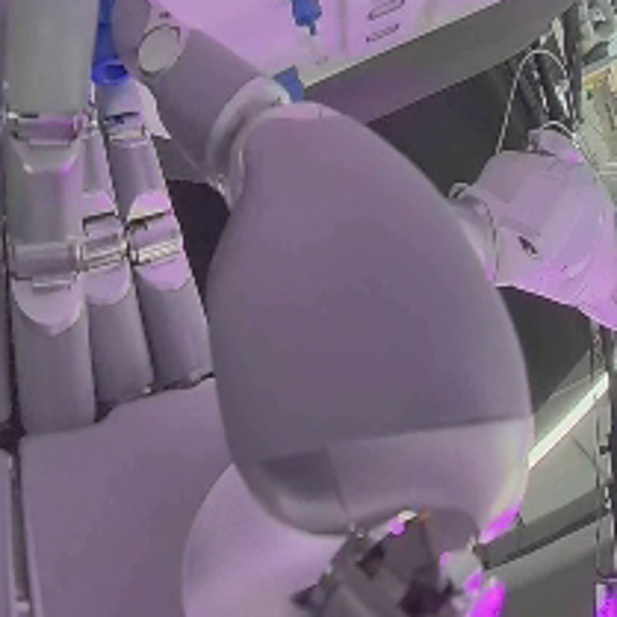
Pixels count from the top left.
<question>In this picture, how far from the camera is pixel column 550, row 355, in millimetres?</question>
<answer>1394 mm</answer>
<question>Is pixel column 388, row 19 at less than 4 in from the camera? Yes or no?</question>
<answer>no</answer>
